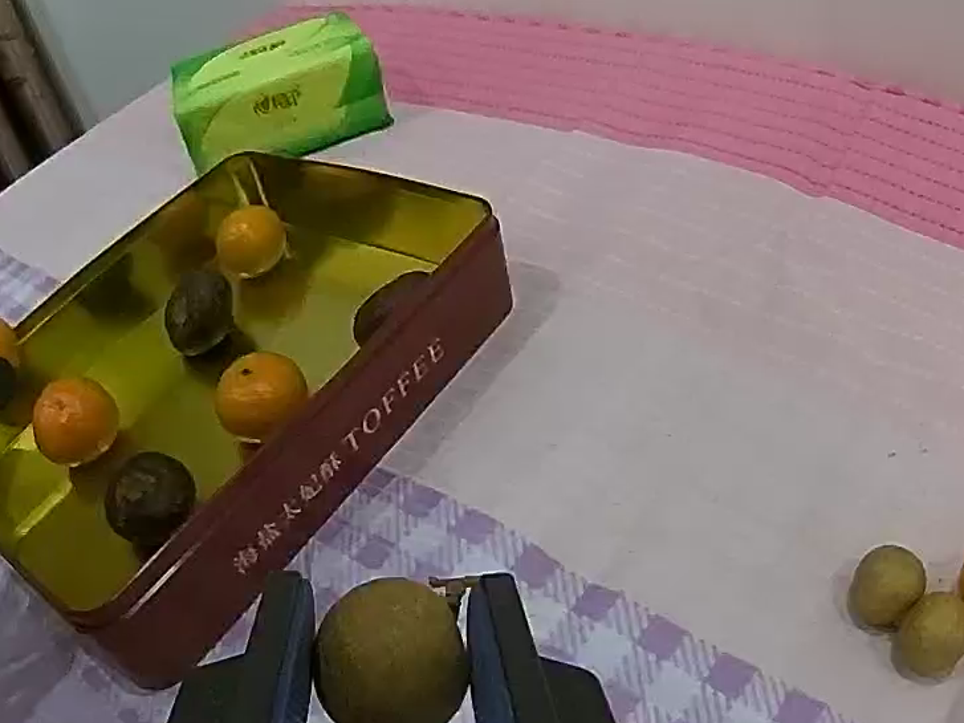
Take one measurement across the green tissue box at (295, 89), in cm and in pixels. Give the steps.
Actual span ≈ 13.0 cm
Edges: (179, 129), (378, 62)
Span in pixels = √((378 − 179)² + (129 − 62)²) = 210 px
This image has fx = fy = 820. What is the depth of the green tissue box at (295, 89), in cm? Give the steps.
Distance from the camera = focal length × actual span / span in pixels = 820 × 13.0 / 210 = 50.8 cm
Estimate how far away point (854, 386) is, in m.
0.282
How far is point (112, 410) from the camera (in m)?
0.352
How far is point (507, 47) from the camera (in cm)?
56.8
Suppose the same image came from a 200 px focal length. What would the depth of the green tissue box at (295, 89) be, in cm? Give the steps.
Distance from the camera = focal length × actual span / span in pixels = 200 × 13.0 / 210 = 12.4 cm
